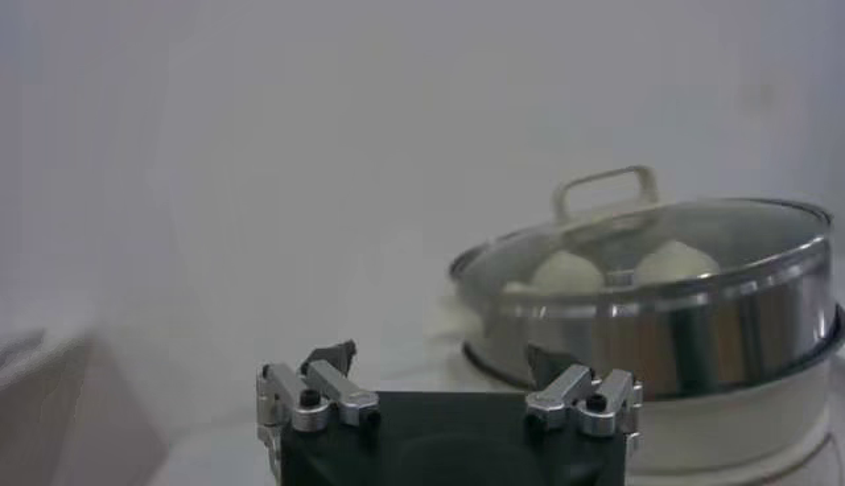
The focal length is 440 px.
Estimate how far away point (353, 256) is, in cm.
67.3
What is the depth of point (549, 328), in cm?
28.8
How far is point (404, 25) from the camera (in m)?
0.65
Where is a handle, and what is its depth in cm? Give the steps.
Position in the image: (641, 171)
Edges: (551, 204), (655, 184)
Size in pixels = √((655 - 551)² + (204 - 184)²) = 106 px
Physical size ≈ 17.9 cm
Depth = focal length × physical size / size in pixels = 440 × 17.9 / 106 = 74.3 cm
